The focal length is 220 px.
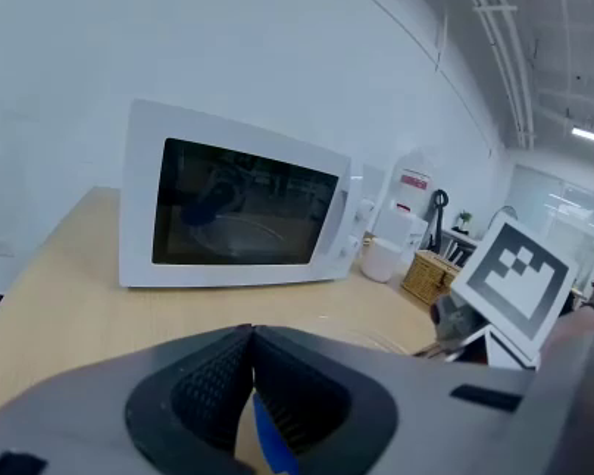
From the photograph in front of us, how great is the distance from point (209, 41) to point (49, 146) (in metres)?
0.780

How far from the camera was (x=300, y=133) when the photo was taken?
42.46 inches

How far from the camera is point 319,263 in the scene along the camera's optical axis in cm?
43.7

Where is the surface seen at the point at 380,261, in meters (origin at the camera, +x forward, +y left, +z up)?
(0.564, -0.210, -0.060)

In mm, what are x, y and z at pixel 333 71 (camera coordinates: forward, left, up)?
(1034, -232, 891)

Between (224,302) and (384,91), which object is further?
(384,91)

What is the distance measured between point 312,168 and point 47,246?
48.0 cm

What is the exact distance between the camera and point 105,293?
23.5 cm

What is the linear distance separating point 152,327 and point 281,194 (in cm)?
25.2

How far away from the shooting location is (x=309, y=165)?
0.325m

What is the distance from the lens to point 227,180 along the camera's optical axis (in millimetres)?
268

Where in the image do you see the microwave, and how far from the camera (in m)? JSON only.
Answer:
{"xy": [237, 209], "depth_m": 0.297}

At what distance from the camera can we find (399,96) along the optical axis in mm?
1391

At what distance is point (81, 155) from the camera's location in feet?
1.858

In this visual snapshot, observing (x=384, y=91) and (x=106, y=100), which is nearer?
(x=106, y=100)

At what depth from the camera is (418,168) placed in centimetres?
157.0

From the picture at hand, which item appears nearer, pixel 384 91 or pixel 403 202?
pixel 384 91

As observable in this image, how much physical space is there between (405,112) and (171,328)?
1.895m
